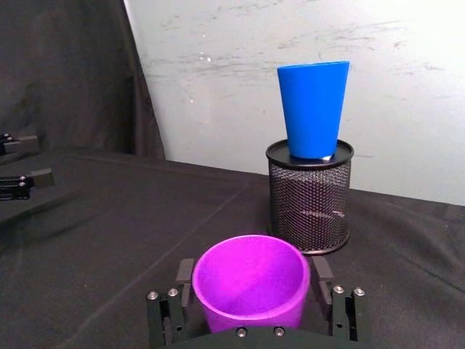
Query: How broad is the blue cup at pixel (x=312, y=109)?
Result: 5.1cm
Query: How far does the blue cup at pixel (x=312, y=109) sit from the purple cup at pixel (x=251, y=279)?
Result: 15.0cm
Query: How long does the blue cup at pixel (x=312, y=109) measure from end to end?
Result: 8.4cm
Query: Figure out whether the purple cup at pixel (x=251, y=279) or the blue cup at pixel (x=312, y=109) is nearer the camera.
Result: the purple cup
